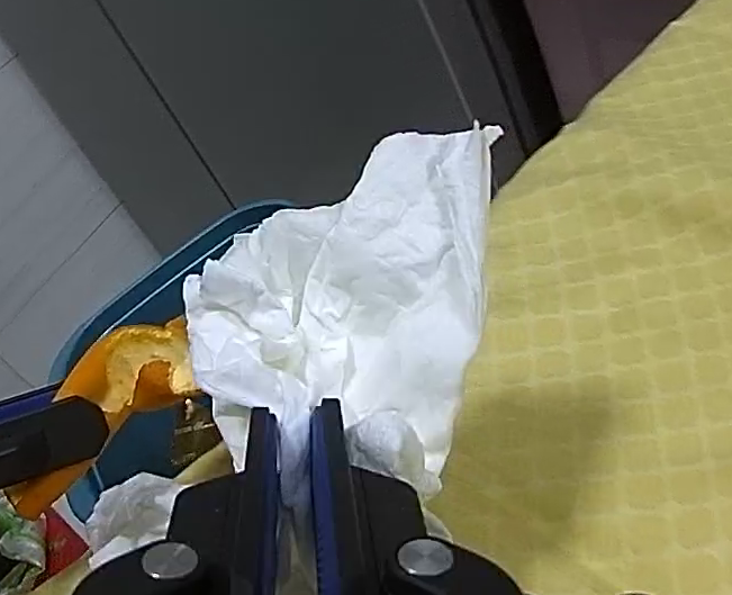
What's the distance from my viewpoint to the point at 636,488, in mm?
Roughly 167 millimeters.

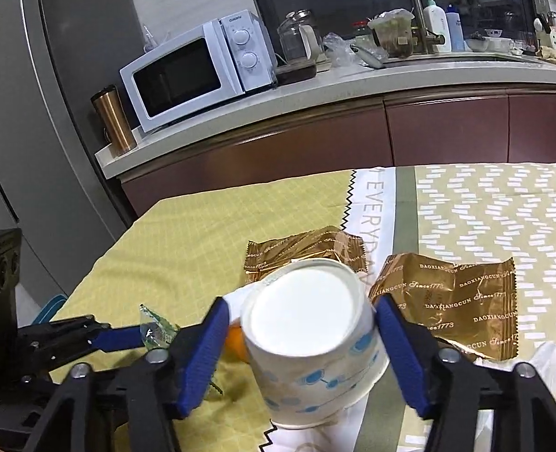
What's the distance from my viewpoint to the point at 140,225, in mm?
Roughly 435 millimeters.

